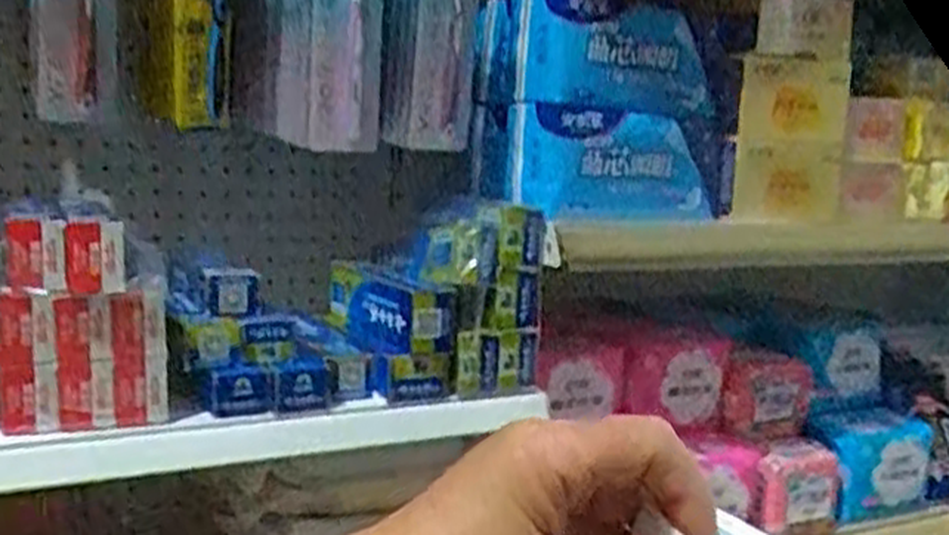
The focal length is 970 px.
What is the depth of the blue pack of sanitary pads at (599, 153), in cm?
93.8
